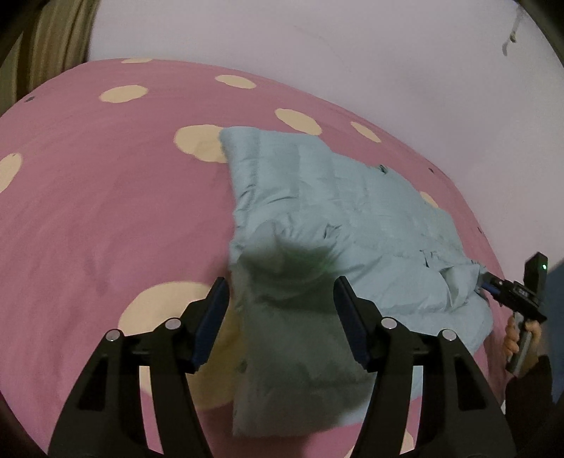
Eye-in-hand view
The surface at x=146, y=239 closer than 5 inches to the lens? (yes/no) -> No.
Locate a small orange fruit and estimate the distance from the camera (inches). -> Can't see any small orange fruit.
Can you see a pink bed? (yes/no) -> Yes.
